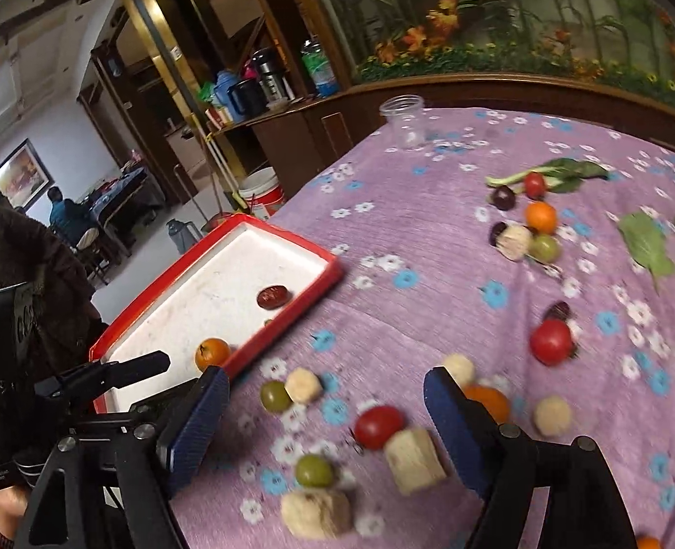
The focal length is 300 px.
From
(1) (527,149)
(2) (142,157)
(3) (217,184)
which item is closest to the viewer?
(1) (527,149)

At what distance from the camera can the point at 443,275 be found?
0.265 metres

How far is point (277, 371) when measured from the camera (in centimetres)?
24.8

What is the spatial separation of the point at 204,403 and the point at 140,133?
3813mm

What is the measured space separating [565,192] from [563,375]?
0.250 metres

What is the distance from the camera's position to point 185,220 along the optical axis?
2.893m

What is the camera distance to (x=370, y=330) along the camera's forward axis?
0.250 meters

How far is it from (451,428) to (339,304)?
20.1 centimetres

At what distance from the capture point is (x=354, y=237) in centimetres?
35.2

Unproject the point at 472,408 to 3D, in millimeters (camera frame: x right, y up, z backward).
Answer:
(46, -44, -85)

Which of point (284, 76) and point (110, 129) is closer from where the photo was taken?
point (284, 76)

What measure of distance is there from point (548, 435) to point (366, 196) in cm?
35.8

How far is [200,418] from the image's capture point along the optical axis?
0.271ft

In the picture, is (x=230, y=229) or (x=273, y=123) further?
(x=273, y=123)

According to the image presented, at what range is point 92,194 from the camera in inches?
123.42

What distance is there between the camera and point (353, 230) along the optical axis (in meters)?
0.362

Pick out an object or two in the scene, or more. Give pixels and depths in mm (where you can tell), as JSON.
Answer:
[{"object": "dark coat", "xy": [0, 256]}, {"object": "red tomato", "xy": [377, 426], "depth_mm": 164}, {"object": "tray", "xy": [297, 242], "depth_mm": 330}, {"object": "green fruit", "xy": [314, 471], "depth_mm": 158}]

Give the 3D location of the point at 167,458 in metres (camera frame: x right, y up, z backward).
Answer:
(-0.046, -0.050, -0.060)
